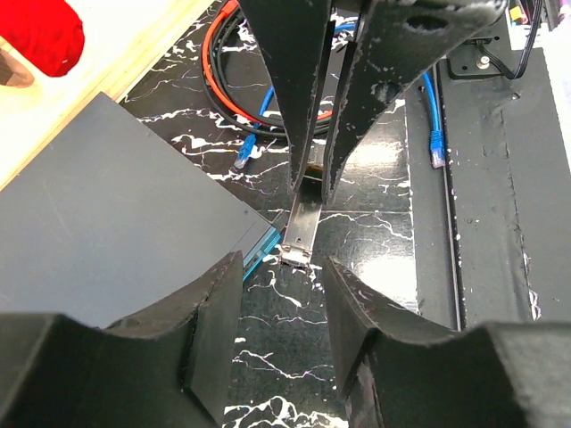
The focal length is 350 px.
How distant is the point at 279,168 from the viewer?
1.349 ft

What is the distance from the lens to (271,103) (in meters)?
0.439

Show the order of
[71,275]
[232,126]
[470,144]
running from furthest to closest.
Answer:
[232,126] → [470,144] → [71,275]

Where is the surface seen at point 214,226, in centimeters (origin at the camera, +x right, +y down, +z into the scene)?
(-7.3, 1.0, 35.4)

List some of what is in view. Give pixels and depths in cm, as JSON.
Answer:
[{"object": "switch", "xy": [97, 223], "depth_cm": 37.5}, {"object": "table", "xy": [376, 233], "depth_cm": 37.3}]

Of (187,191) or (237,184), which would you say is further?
(237,184)

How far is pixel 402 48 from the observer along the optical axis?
0.086m

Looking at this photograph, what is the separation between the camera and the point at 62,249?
0.372m

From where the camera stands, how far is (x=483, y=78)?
0.406m

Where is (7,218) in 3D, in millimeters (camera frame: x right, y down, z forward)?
(-318, 2, 392)

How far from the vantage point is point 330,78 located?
43.6 cm

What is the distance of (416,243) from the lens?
0.368 metres

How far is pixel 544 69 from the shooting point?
398 mm

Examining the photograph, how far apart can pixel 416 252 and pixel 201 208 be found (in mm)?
230

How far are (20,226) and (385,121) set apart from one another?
0.434m

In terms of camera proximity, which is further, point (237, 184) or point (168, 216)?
point (237, 184)

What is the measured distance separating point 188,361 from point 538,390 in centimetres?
5.1

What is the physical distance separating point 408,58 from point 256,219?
27.2 centimetres
